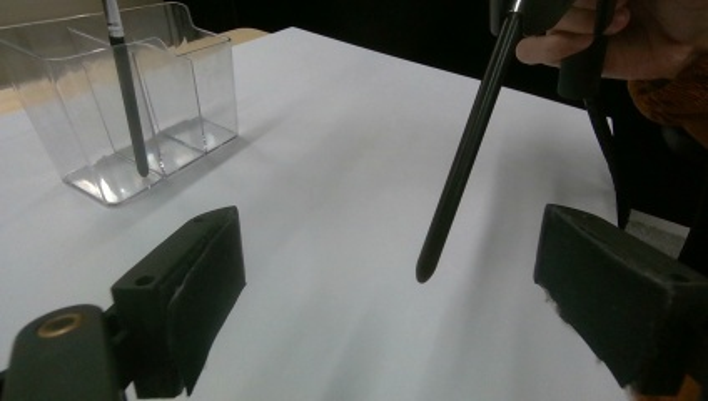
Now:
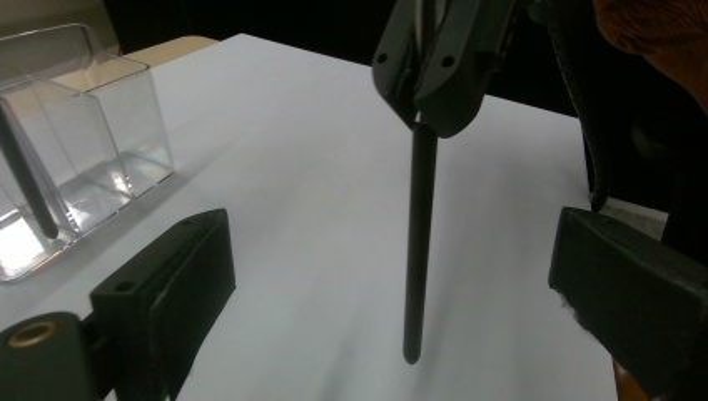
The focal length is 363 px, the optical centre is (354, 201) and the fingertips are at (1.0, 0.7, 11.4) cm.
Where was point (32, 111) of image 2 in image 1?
[145, 66]
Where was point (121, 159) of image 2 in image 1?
[201, 118]
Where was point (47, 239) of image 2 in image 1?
[140, 177]
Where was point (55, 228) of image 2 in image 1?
[148, 168]
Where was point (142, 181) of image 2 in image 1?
[213, 140]
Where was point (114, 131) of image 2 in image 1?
[199, 92]
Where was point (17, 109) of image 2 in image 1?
[138, 63]
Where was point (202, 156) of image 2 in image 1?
[260, 125]
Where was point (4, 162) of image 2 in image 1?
[123, 106]
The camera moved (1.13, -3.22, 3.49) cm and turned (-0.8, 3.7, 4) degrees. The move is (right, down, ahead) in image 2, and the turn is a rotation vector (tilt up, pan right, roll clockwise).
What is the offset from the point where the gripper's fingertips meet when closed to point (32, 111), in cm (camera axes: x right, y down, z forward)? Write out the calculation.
Match in image 1: (145, 66)
Lens distortion: small
Corrected for the turn = (145, 66) rotated by (0.8, -3.7, -4) degrees = (102, 71)
Disparity in x = 102 - 32 = 70 px
Pixels from centre = 102 - 354 = -252 px
Depth = (focal length × move right - pixels from centre × move ahead) / disparity = (363 × 1.13 - (-252) × 3.49) / 70 = (410.19 - (-879.48)) / 70 = 1289.67 / 70 = 18.4 cm
Right of the camera ≈ -16.5 cm
Down from the camera ≈ -4.6 cm
Offset = (right, down, depth) - fingertips = (-16.5, -4.6, 18.4) - (1.0, 0.7, 11.4) = (-17.5, -5.3, 7.0) cm
Would closing now pinch that exact spot? no
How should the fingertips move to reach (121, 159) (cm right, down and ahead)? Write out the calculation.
Match in image 1: (201, 118)
Lens distortion: small
Corrected for the turn = (201, 118) rotated by (0.8, -3.7, -4) degrees = (166, 122)
Disparity in x = 166 - 121 = 45 px
Pixels from centre = 166 - 354 = -188 px
Depth = (focal length × move right - pixels from centre × move ahead) / disparity = (363 × 1.13 - (-188) × 3.49) / 45 = (410.19 - (-656.12)) / 45 = 1066.31 / 45 = 23.7 cm
Right of the camera ≈ -15.4 cm
Down from the camera ≈ -2.7 cm
Offset = (right, down, depth) - fingertips = (-15.4, -2.7, 23.7) - (1.0, 0.7, 11.4) = (-16.4, -3.4, 12.3) cm
Would closing now pinch that exact spot? no
